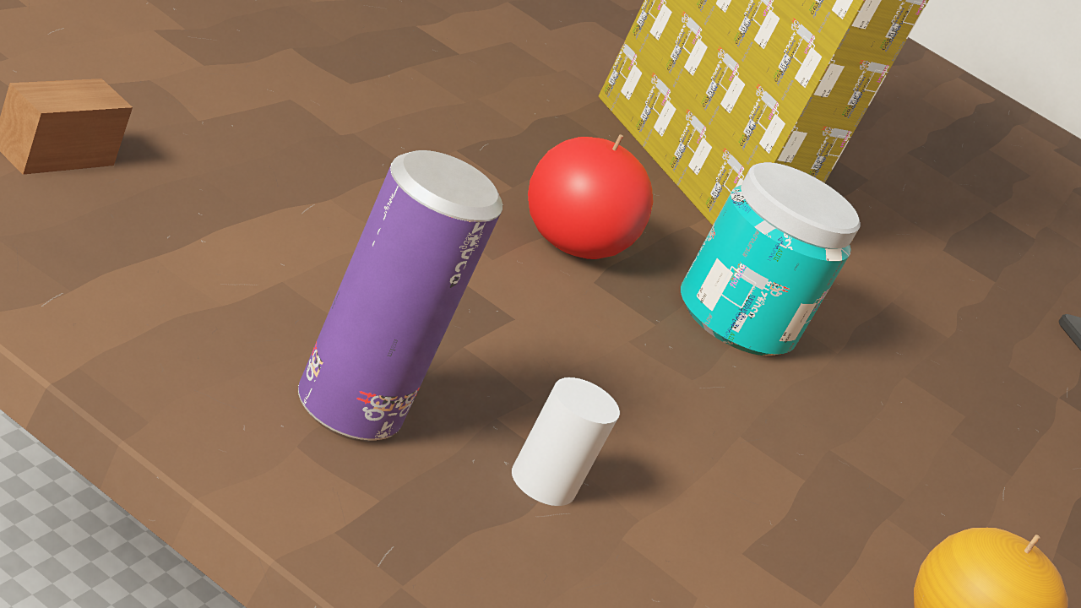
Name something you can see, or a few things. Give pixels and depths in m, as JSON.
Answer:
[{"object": "block", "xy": [62, 125], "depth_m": 0.831}, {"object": "can", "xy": [399, 294], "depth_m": 0.715}]

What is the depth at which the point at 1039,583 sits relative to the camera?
0.777 m

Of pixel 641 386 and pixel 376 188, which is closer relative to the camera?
pixel 641 386

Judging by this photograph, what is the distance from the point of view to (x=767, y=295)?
3.202 ft

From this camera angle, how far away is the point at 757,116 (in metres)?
1.114

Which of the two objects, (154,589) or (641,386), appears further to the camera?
(154,589)

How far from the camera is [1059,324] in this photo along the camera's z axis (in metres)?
1.265

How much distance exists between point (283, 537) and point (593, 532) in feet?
0.540

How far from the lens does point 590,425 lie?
2.487ft

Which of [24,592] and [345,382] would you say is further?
[24,592]

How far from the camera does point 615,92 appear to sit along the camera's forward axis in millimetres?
1246

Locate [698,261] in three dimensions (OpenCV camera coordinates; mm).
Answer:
(98, -27, 1009)

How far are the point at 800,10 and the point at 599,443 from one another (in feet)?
1.438

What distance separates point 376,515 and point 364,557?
0.031 m

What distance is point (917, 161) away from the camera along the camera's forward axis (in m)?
1.459

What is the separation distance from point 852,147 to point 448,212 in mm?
793

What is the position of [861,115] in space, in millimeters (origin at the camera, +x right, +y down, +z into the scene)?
(220, -129, 1108)

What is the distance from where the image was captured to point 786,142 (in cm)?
109.1
